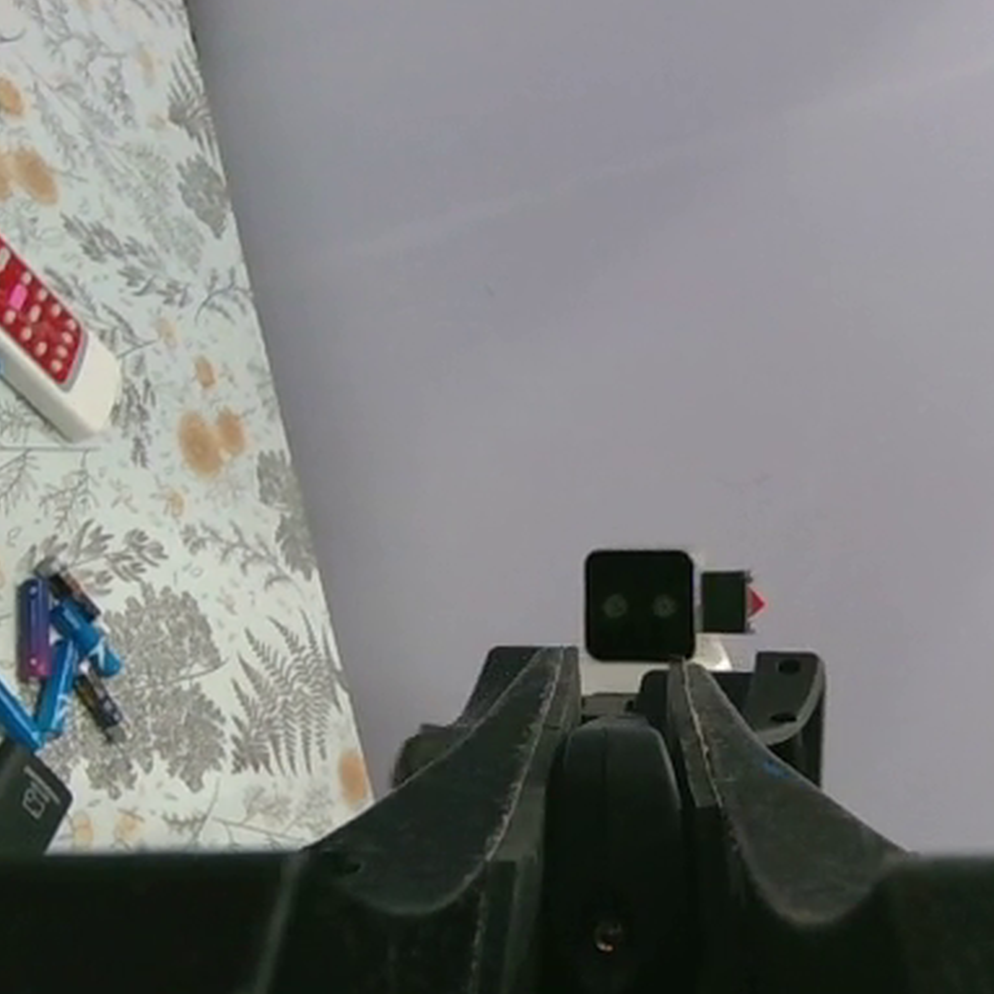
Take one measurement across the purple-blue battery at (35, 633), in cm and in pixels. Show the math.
Actual size ≈ 4.3 cm
Edges: (35, 577), (35, 678)
Size in pixels = 678 − 577 = 101 px
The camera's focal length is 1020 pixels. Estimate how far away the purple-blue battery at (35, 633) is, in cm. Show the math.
Depth = focal length × actual size ÷ size in pixels = 1020 × 4.3 ÷ 101 = 43.4 cm
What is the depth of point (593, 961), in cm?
8.6
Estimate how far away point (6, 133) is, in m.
0.489
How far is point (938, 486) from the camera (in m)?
0.686
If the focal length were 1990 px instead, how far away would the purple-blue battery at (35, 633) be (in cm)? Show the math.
Depth = focal length × actual size ÷ size in pixels = 1990 × 4.3 ÷ 101 = 84.7 cm
